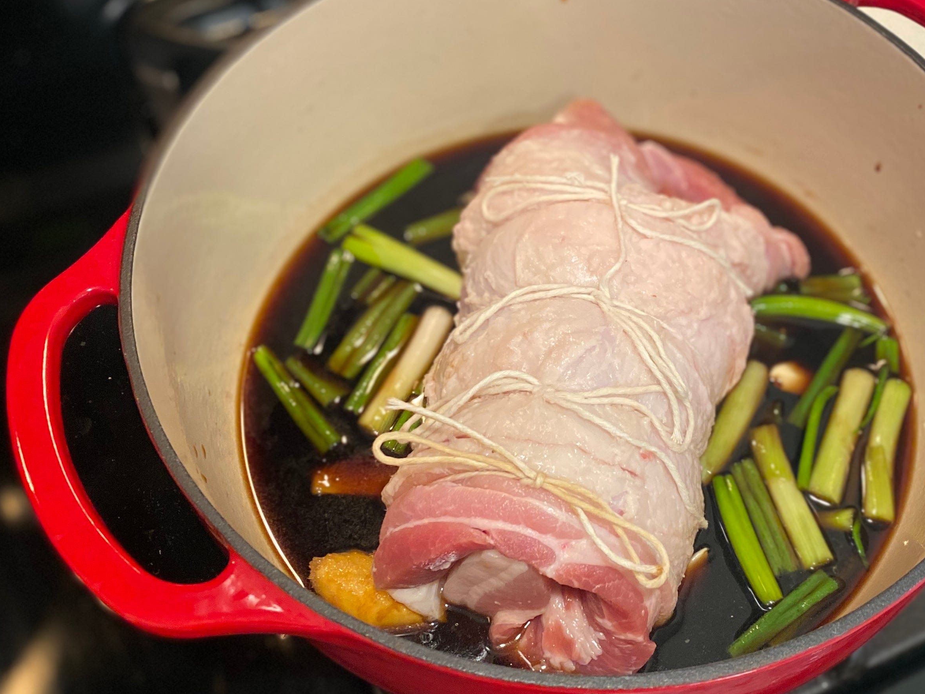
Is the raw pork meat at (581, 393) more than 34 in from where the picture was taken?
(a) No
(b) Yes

a

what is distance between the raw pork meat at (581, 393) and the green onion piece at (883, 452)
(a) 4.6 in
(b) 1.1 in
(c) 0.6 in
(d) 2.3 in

a

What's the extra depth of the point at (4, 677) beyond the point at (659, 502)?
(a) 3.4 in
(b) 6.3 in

a

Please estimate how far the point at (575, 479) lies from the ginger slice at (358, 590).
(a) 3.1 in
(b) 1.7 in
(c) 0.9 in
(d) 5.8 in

a

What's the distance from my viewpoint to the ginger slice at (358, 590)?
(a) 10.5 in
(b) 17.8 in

b

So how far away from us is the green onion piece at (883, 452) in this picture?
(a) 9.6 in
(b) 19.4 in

b

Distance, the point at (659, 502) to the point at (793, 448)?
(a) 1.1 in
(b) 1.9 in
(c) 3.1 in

c

